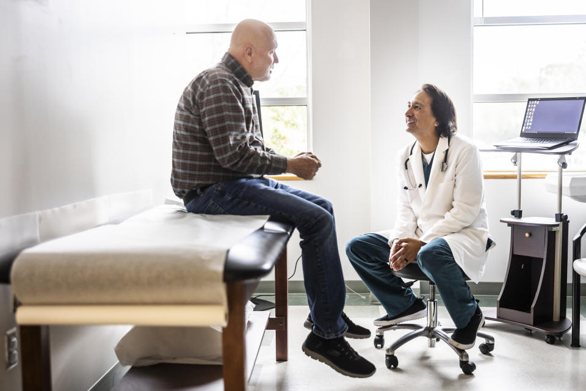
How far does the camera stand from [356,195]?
3.67 m

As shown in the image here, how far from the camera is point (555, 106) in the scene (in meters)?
3.08

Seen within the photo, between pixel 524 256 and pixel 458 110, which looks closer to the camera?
pixel 524 256

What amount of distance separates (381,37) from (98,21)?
6.23 feet

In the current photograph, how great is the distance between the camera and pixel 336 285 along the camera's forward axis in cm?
194

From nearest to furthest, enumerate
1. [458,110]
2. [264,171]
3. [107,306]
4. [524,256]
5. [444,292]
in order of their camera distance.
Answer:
[107,306]
[264,171]
[444,292]
[524,256]
[458,110]

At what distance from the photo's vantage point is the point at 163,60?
128 inches

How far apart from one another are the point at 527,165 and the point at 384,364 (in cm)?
205

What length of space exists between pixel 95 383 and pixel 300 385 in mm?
857

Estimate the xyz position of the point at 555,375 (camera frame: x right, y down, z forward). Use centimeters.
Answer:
(119, 81, 238)

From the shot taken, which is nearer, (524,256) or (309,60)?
(524,256)

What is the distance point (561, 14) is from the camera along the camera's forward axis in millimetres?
3719

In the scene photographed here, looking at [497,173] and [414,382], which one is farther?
[497,173]

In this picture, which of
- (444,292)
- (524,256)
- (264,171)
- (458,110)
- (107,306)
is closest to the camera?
(107,306)

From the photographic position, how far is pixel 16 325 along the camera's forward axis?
1674 millimetres

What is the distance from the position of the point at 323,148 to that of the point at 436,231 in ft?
4.30

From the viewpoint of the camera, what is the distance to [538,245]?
114 inches

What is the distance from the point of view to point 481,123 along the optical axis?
3834 mm

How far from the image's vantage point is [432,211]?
8.80 ft

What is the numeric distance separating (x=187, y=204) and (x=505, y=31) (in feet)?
9.29

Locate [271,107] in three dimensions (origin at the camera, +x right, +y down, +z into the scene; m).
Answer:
(-0.16, -0.67, 3.99)

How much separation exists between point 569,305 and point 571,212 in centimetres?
62

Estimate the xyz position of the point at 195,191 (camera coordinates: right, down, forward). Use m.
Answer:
(-0.39, -0.02, 2.10)
